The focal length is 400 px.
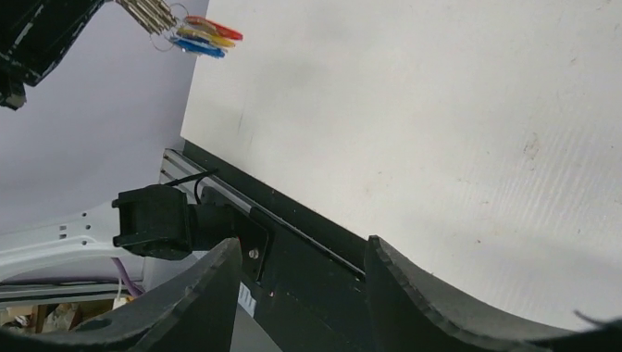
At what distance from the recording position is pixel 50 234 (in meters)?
0.47

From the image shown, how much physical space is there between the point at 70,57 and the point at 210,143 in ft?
0.88

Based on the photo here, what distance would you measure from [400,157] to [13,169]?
2.112ft

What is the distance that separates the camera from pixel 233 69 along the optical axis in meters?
0.61

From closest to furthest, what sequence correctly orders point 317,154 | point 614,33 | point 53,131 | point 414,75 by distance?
point 614,33 < point 414,75 < point 317,154 < point 53,131

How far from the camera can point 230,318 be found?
0.12 meters

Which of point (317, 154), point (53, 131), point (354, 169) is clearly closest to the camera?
point (354, 169)

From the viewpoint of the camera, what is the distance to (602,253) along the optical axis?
0.768 feet

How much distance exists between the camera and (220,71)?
0.64 m

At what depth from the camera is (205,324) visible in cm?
9.4

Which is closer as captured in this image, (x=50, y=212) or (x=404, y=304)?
(x=404, y=304)

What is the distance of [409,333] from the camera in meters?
0.09

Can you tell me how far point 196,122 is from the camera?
27.24 inches

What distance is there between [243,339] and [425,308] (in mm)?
480

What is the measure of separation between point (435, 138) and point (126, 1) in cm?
25.0

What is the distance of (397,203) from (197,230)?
281 mm

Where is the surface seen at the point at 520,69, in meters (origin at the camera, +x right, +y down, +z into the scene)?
(0.147, -0.075, 0.285)

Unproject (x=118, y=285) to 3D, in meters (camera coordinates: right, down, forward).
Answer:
(-0.394, 0.225, 0.798)

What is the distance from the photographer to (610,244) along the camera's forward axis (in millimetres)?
232

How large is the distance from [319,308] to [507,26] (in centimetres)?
30.2

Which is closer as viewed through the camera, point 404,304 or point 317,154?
point 404,304

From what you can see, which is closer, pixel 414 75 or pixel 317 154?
pixel 414 75

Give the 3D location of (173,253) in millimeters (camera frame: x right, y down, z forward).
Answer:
(-172, 97, 491)
